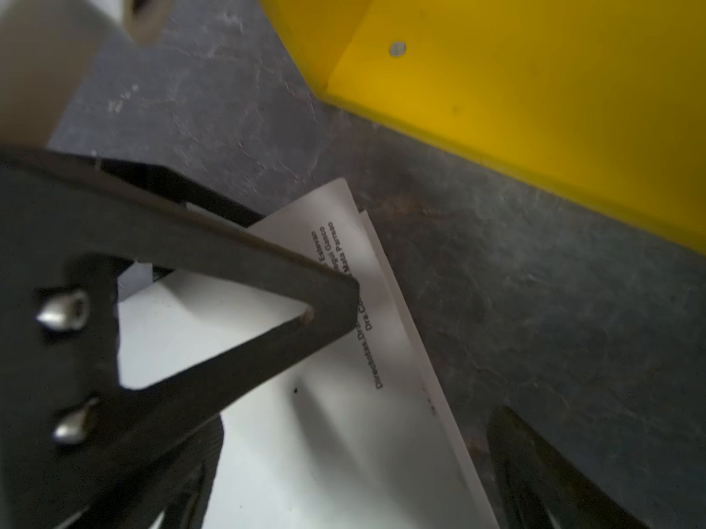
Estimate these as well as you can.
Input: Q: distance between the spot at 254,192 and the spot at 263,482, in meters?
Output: 0.148 m
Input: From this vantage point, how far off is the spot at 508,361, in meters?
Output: 0.135 m
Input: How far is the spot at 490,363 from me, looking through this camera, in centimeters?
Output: 13.8 cm
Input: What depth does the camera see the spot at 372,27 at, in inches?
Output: 6.8 in
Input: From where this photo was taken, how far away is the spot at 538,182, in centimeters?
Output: 13.8 cm
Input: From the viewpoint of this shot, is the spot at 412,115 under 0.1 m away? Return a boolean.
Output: False
